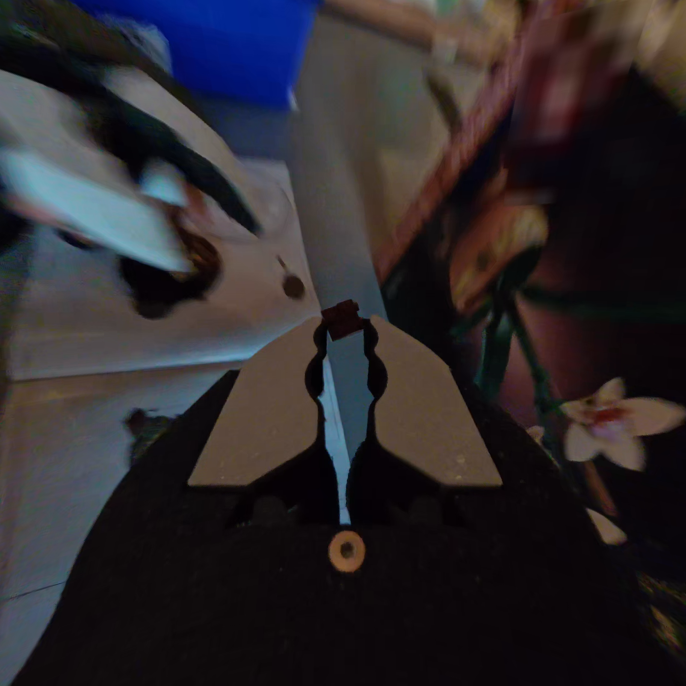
[INFO] camera range to the surface at <296, 272>: 25.2 cm.
[INFO] the surface at <352, 89> z-depth: 39.5 cm.
[INFO] camera proximity the surface at <295, 237> vs the surface at <59, 381>: The surface at <59, 381>.
[INFO] sensor-to-surface at <295, 113> distance: 33.7 cm.
[INFO] measured distance the surface at <352, 89> to the surface at <295, 237>: 27.6 cm.
[INFO] the surface at <313, 279> camera range: 25.5 cm.
[INFO] lens-to-surface at <641, 186> distance: 9.6 cm.
[INFO] real distance the surface at <295, 113> to the surface at <296, 272>: 21.5 cm.
